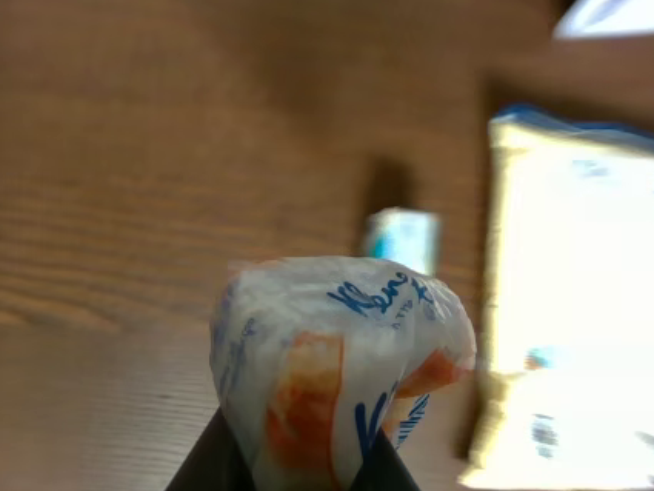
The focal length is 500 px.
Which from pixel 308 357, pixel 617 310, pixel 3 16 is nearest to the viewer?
pixel 308 357

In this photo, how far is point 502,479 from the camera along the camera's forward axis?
0.933 ft

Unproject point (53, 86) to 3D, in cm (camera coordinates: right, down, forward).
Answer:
(-16.9, -9.8, 29.4)

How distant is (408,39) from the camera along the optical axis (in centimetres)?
31.3

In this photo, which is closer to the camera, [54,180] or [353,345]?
[353,345]

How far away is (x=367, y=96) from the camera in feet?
1.021

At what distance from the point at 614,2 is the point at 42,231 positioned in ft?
1.157

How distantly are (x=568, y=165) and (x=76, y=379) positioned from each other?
0.306m

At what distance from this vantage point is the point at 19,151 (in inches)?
11.50

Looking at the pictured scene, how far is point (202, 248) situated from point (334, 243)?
0.081 m

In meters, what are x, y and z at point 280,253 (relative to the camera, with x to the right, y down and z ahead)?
(-0.029, 0.005, 0.307)

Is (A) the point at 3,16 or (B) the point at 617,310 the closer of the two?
(B) the point at 617,310

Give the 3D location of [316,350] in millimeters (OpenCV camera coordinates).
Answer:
(-2, 14, 66)

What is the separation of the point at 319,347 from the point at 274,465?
0.017 metres

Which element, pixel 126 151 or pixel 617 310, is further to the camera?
pixel 126 151

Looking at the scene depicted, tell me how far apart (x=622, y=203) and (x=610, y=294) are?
4.6cm

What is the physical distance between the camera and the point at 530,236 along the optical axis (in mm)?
275

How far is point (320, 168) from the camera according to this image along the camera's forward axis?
30.9 centimetres

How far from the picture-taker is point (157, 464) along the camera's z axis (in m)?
0.300

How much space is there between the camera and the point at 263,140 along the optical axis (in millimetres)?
306

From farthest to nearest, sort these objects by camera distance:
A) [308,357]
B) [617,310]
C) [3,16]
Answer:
[3,16], [617,310], [308,357]

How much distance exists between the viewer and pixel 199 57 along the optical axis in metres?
0.302

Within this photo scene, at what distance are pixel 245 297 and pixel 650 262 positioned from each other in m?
0.246
